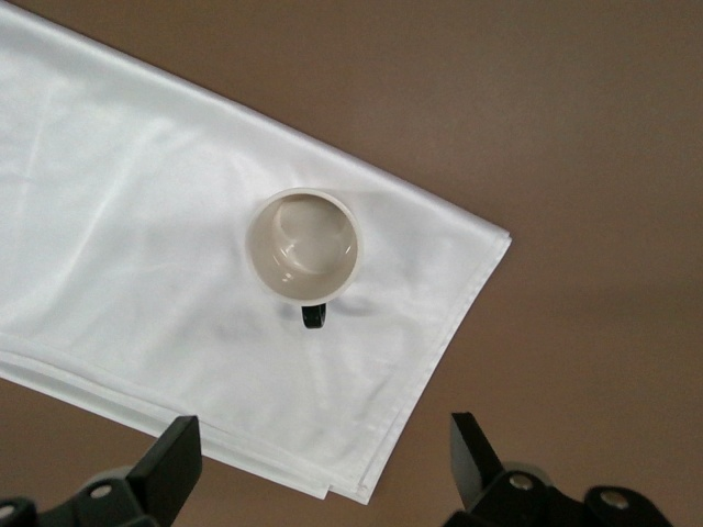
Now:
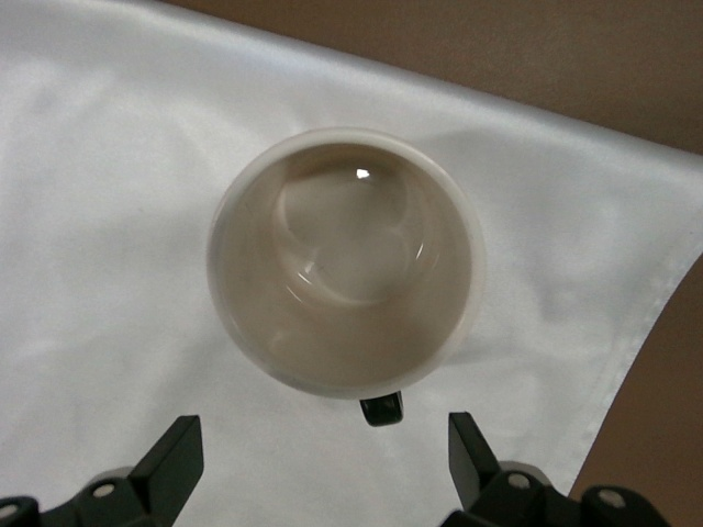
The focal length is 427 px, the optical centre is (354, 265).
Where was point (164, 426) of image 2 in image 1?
[187, 329]
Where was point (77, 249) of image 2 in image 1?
[161, 218]
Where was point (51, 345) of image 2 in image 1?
[131, 270]
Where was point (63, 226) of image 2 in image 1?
[156, 204]
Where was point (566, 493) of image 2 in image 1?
[413, 403]
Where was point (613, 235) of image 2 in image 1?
[449, 257]
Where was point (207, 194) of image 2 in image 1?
[240, 201]
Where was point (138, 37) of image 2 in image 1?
[221, 116]
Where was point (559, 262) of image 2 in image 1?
[421, 268]
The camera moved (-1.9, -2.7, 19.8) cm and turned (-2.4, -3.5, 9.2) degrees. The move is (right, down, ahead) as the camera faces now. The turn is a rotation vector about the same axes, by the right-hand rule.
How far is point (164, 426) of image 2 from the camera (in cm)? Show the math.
Same point in image 1: (187, 329)
Lens distortion: small
Corrected for the turn = (187, 329) rotated by (2.4, 3.5, -9.2) degrees = (228, 333)
Parallax in y = 333 - 426 = -93 px
Pixels from centre = 333 - 265 = 68 px
Depth = (focal length · move down - pixels from centre · move ahead) / parallax = (427 · (-2.7) - 68 · 19.8) / (-93) = (-1152.9 - 1346.4) / (-93) = -2499.3 / (-93) = 26.9 cm
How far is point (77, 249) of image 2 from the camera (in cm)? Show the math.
Same point in image 1: (161, 218)
Lens distortion: small
Corrected for the turn = (161, 218) rotated by (2.4, 3.5, -9.2) degrees = (185, 230)
Parallax in x = 185 - 77 = 108 px
Pixels from centre = 185 - 354 = -169 px
Depth = (focal length · move right - pixels from centre · move ahead) / parallax = (427 · (-1.9) - (-169) · 19.8) / 108 = (-811.3 - (-3346.2)) / 108 = 2534.9 / 108 = 23.5 cm
